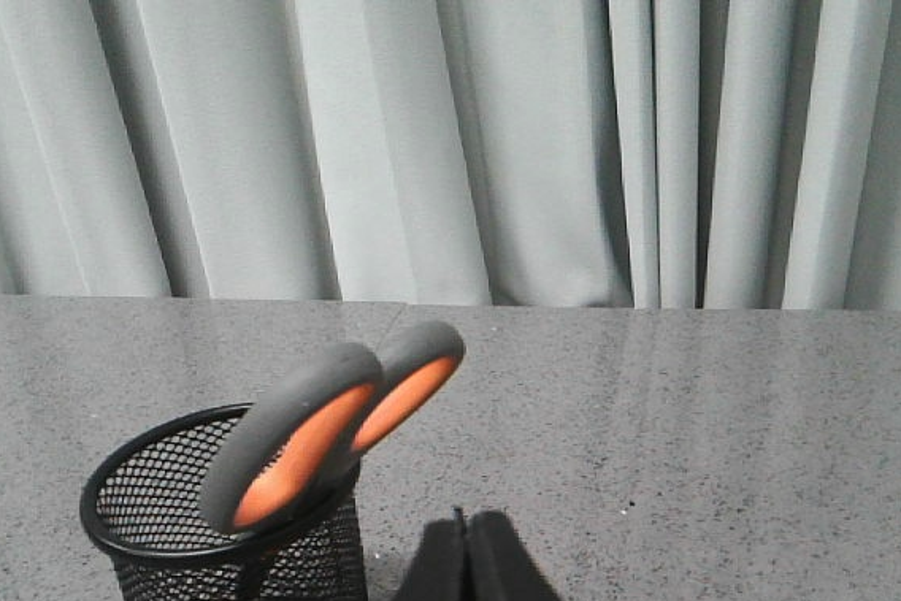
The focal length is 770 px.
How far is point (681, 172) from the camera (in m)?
0.57
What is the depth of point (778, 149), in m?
0.57
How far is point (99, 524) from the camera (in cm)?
23.4
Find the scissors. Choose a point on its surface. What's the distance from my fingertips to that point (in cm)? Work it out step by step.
Where the fingertips would meet: at (473, 575), depth ≈ 11.7 cm
Scissors: at (321, 440), depth ≈ 19.4 cm
Ahead = object depth − fingertip depth = 19.4 − 11.7 = 7.7 cm
Right of the fingertips ≈ -3.8 cm
Down from the fingertips ≈ -1.3 cm
Distance = √(ahead² + right² + down²) = √(7.7² + (-3.8)² + (-1.3)²) = 8.7 cm
